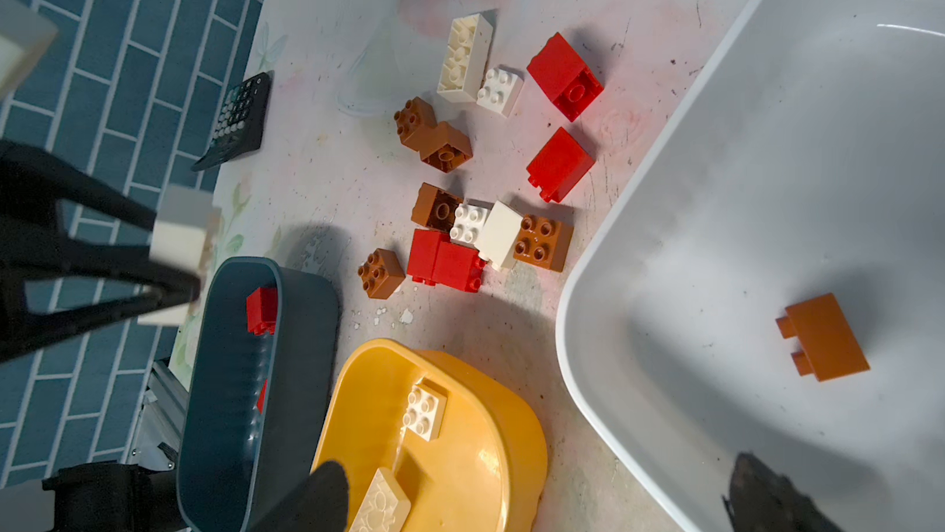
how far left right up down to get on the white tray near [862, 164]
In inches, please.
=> right by 6.6, then up by 1.4
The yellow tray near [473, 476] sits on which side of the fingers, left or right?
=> left
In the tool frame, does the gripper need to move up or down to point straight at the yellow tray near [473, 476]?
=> down
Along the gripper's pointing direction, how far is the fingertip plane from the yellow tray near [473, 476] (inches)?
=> 5.1
